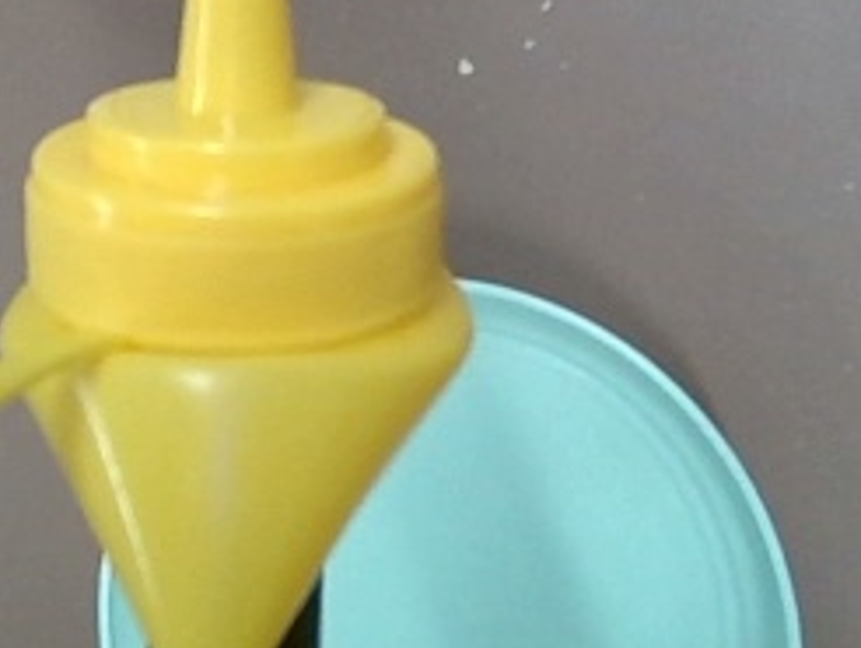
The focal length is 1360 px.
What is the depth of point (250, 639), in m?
0.112
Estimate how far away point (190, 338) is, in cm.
10.5
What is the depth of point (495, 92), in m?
0.397
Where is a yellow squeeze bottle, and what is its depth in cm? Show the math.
Location: (239, 218)
Edge pixels: (17, 302), (396, 447)
Apparent size = √((396 − 17)² + (447 − 302)²) = 406 px
Actual size ≈ 3.4 cm
Distance from the camera = focal length × actual size ÷ apparent size = 1360 × 3.4 ÷ 406 = 11.4 cm
